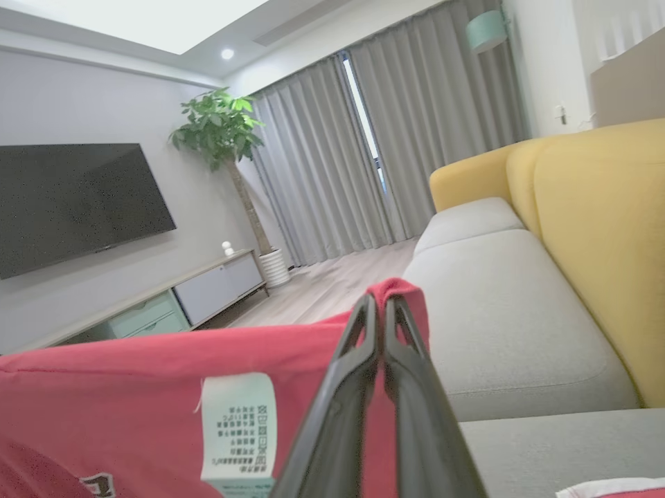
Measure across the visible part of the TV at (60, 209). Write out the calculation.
Actual size ≈ 72.4 cm
Opposite edges: (42, 145), (75, 258)
Size in pixels = √((75 - 42)² + (258 - 145)²) = 118 px
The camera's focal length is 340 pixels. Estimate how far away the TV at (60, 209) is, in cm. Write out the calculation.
Depth = focal length · actual size / size in pixels = 340 · 72.4 / 118 = 208.6 cm
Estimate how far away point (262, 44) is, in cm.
334.7
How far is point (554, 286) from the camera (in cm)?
86.1
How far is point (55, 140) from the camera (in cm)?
215.0
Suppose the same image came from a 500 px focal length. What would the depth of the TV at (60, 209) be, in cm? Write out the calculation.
Depth = focal length · actual size / size in pixels = 500 · 72.4 / 118 = 306.8 cm
